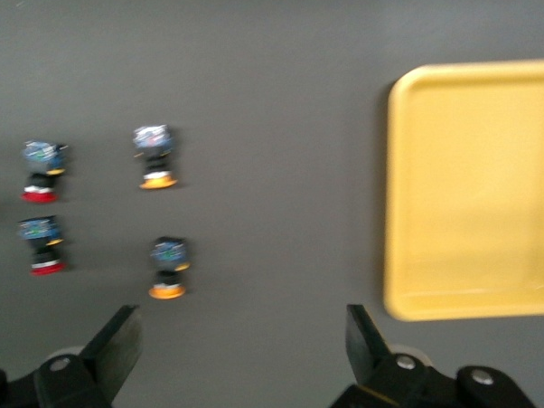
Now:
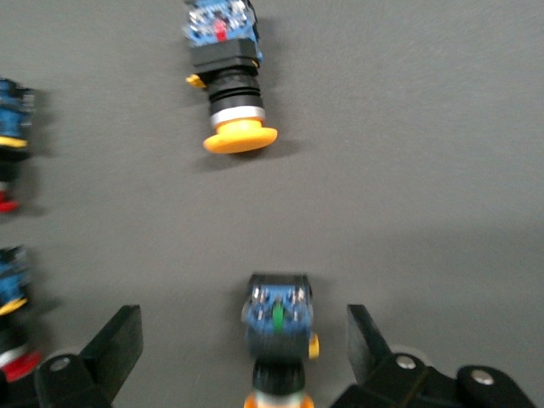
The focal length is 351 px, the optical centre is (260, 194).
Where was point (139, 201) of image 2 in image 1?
[113, 201]
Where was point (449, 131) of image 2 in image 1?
[247, 186]
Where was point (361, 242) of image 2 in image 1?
[207, 228]
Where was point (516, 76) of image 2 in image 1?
[276, 167]
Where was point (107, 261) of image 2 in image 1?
[97, 225]
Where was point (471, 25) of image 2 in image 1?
[260, 144]
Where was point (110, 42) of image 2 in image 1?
[103, 128]
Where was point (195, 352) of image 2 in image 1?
[134, 267]
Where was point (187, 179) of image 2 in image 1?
[135, 194]
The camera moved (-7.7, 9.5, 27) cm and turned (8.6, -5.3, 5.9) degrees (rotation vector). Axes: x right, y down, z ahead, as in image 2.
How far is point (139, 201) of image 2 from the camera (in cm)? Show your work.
Same point in image 1: (113, 201)
Lens distortion: small
Corrected for the turn = (113, 201) rotated by (-8.6, 5.3, -5.9) degrees = (152, 266)
Parallax in y = 266 - 201 = 65 px
Pixels from centre = 266 - 194 = 72 px
Depth = (focal length * move down - pixels from centre * move ahead) / parallax = (351 * 9.5 - 72 * 27) / 65 = (3334.5 - 1944) / 65 = 1390.5 / 65 = 21.4 cm
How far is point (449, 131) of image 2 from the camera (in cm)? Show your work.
Same point in image 1: (247, 186)
Lens distortion: small
Corrected for the turn = (247, 186) rotated by (-8.6, 5.3, -5.9) degrees = (281, 239)
Parallax in x = 281 - 449 = -168 px
Pixels from centre = 281 - 260 = 21 px
Depth = (focal length * move right - pixels from centre * move ahead) / parallax = (351 * (-7.7) - 21 * 27) / (-168) = (-2702.7 - 567) / (-168) = -3269.7 / (-168) = 19.5 cm
